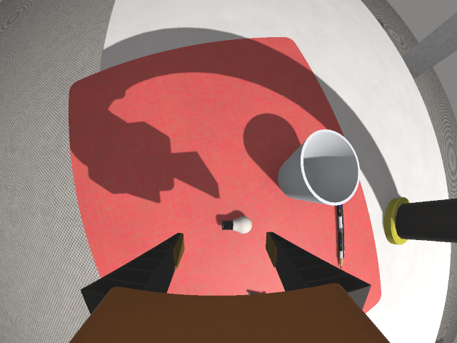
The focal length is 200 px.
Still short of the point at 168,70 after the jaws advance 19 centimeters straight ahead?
no
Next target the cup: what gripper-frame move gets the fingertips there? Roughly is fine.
right: 13 centimeters / up: 5 centimeters / forward: 9 centimeters
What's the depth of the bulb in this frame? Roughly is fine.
23 centimeters
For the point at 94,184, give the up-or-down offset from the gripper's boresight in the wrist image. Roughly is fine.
up: 4 centimeters
